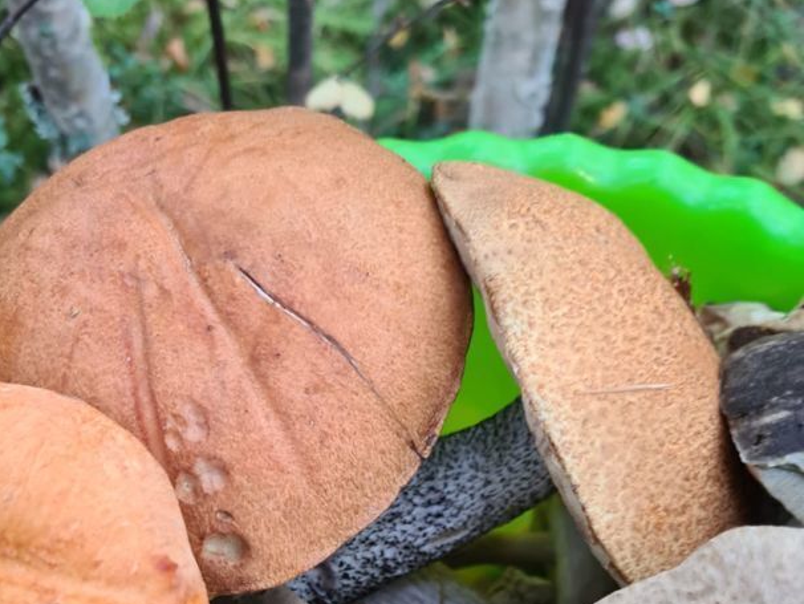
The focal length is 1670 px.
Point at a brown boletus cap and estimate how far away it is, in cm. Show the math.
Location: (235, 323)
Opposite edges: (16, 211), (438, 426)
Span in the image = √((438 - 16)² + (426 - 211)²) = 474 px
True span ≈ 11.1 cm
Distance = focal length · true span / span in the image = 1670 · 11.1 / 474 = 39.1 cm
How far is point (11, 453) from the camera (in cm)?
35.9
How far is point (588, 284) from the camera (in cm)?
40.7
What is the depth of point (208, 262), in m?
0.391
